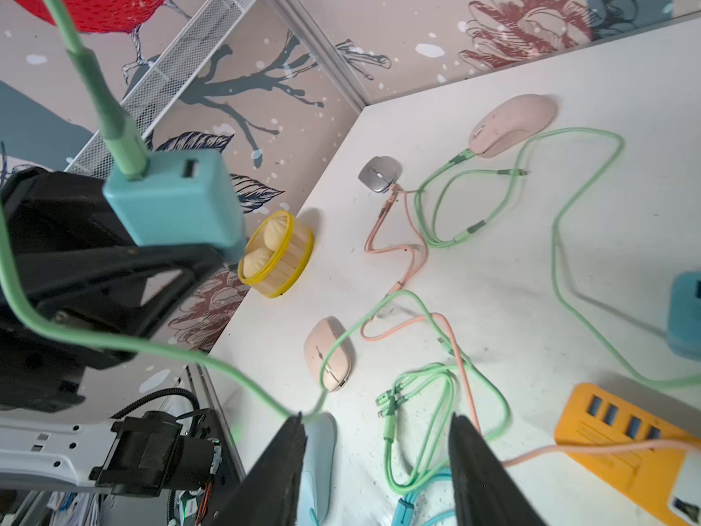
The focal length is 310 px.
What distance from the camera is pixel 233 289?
79.3cm

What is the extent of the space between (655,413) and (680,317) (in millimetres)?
65

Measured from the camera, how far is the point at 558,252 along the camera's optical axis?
0.293 meters

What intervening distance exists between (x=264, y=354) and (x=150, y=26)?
613mm

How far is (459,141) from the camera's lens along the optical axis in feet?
1.570

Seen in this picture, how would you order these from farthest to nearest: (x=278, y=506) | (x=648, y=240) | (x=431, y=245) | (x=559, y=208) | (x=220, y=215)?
(x=431, y=245), (x=559, y=208), (x=648, y=240), (x=220, y=215), (x=278, y=506)

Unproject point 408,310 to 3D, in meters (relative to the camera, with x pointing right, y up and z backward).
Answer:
(0.075, -0.056, -0.392)

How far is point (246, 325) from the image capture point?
669 mm

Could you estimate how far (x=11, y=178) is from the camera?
163 millimetres

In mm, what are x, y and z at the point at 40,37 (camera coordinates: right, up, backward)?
(-507, 347, -544)

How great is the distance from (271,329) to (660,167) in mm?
582

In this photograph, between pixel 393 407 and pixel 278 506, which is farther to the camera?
pixel 393 407

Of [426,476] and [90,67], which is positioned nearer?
[90,67]

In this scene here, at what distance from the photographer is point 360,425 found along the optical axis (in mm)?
362

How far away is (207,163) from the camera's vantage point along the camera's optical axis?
0.426 feet

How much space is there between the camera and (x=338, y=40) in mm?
729

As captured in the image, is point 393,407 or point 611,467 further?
point 393,407

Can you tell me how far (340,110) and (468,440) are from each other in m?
0.878

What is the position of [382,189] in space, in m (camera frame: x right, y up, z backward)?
(0.058, 0.123, -0.546)

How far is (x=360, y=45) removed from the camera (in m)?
0.702

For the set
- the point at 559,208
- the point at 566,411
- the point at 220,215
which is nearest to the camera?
the point at 220,215

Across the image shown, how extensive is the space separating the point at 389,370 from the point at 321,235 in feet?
1.109

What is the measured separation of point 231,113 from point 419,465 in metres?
0.724
